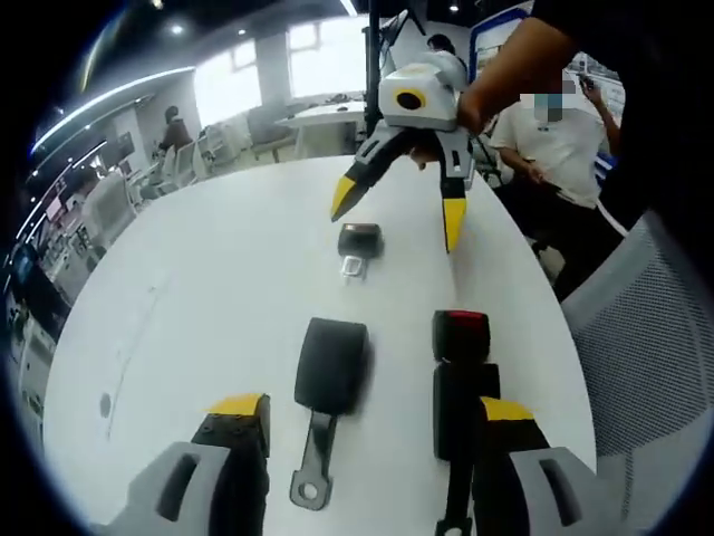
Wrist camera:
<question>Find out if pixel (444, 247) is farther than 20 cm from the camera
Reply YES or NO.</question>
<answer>YES</answer>
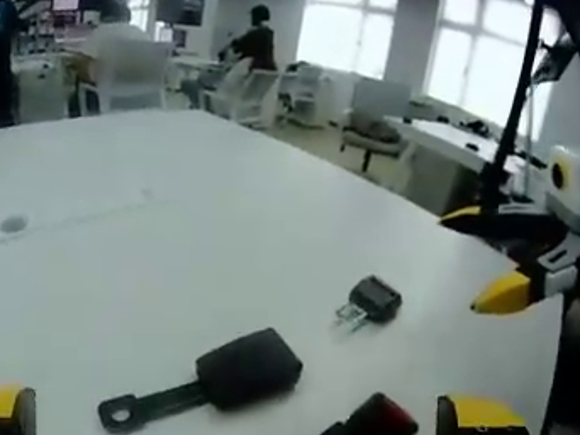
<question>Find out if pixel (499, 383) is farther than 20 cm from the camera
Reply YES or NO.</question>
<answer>YES</answer>
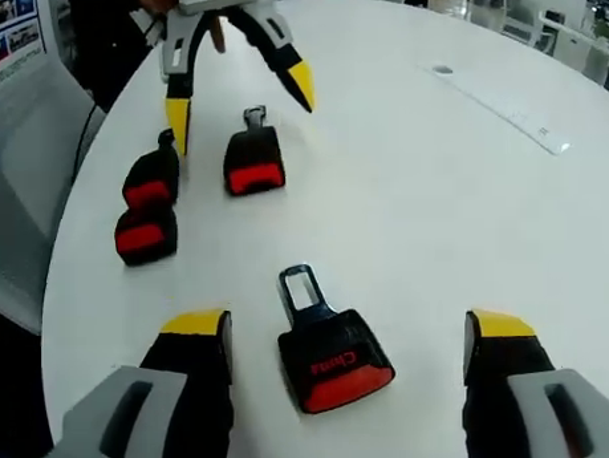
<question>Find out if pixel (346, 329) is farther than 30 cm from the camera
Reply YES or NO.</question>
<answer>NO</answer>
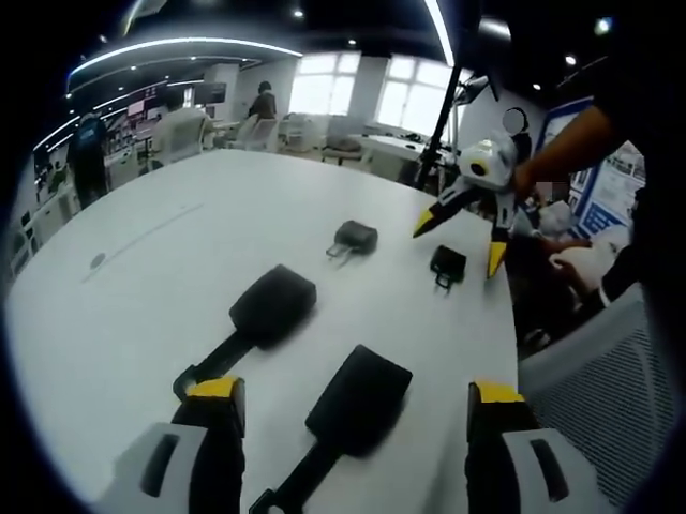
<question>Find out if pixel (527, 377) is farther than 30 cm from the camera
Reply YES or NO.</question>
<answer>NO</answer>
